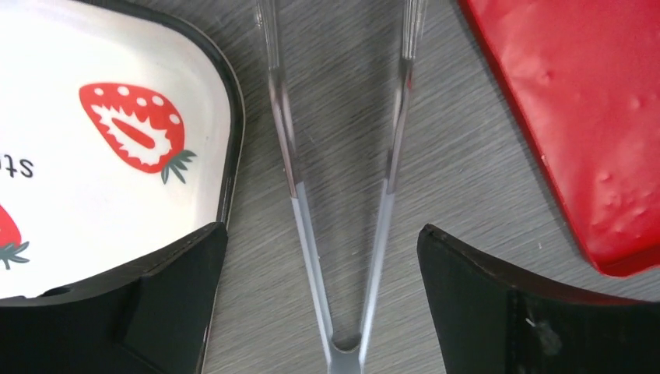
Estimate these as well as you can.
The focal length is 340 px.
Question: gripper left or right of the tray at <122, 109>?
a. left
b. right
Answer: b

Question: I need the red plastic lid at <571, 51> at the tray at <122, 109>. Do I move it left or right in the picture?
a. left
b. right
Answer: a

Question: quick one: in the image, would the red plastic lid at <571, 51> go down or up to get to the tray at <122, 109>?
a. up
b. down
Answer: b

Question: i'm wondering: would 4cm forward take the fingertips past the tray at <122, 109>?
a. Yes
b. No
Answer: b

